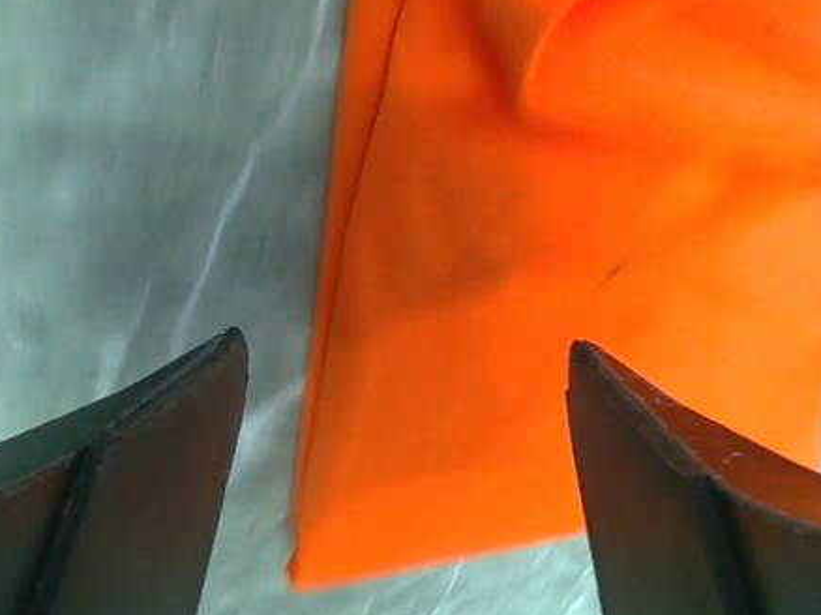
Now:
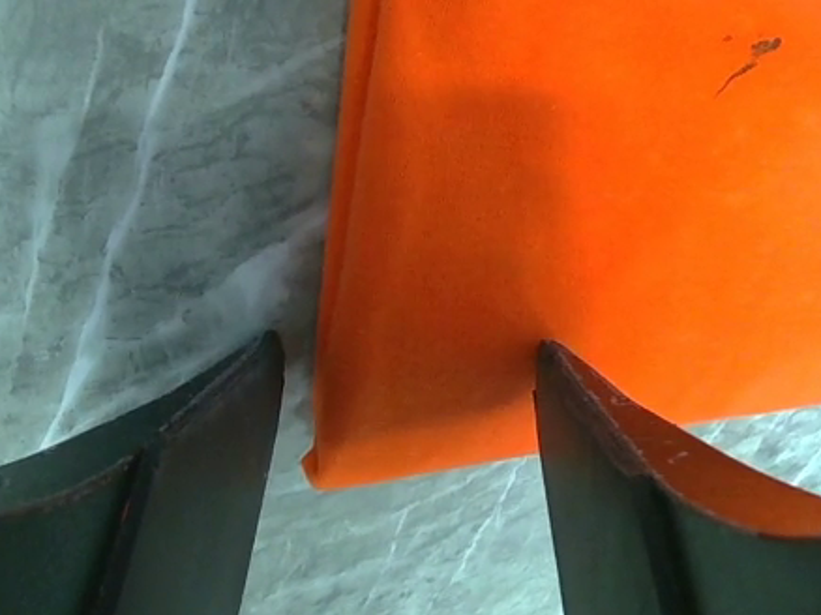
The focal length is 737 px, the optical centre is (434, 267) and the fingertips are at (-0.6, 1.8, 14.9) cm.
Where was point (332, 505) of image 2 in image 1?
[308, 601]
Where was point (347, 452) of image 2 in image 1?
[322, 554]
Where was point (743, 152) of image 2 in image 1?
[613, 329]
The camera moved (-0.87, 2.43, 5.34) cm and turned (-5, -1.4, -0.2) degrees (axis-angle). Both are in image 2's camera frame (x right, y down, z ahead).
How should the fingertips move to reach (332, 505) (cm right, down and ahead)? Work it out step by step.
Same point in image 1: (308, 601)
Lens distortion: small, but the shift is too small to rely on once the turn is undone
Estimated depth: about 18.4 cm
Right of the camera = (x - centre x) * depth / focal length = (332 - 434) * 18.4 / 737 = -2.5 cm
Down from the camera = (y - centre y) * depth / focal length = (505 - 267) * 18.4 / 737 = 5.9 cm
Offset = (right, down, depth) - fingertips = (-2.5, 5.9, 18.4) - (-0.6, 1.8, 14.9) = (-1.9, 4.1, 3.5) cm
Between the fingers? no
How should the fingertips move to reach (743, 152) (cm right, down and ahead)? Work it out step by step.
Same point in image 1: (613, 329)
Lens distortion: small
Corrected for the turn = (613, 329) rotated by (5, 1.4, 0.2) degrees = (631, 265)
Shift in y = 265 - 152 = 113 px
Pixels from centre = 265 - 267 = -2 px
Depth = (focal length * move down - pixels from centre * move ahead) / shift = (737 * 2.43 - (-2) * 5.34) / 113 = (1790.91 - (-10.68)) / 113 = 1801.59 / 113 = 15.9 cm
Right of the camera = (x - centre x) * depth / focal length = (743 - 434) * 15.9 / 737 = 6.7 cm
Down from the camera = (y - centre y) * depth / focal length = (152 - 267) * 15.9 / 737 = -2.5 cm
Offset = (right, down, depth) - fingertips = (6.7, -2.5, 15.9) - (-0.6, 1.8, 14.9) = (7.3, -4.3, 1.0) cm
Between the fingers? no
